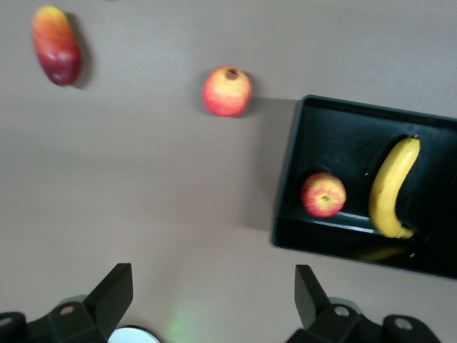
For the apple at (227, 88), what's the left/right correction for the gripper? Answer in a sentence.
The left/right displacement of the apple at (227, 88) relative to the tool tip is 5 mm right.
would 600 mm of forward travel leave the gripper short of the apple at (227, 88)
True or false?
False
By how much should the gripper move forward to bring its tips level with the banana at (394, 171)? Answer in a sentence.
Along the gripper's pointing direction, the banana at (394, 171) lies ahead of the fingertips by 300 mm.
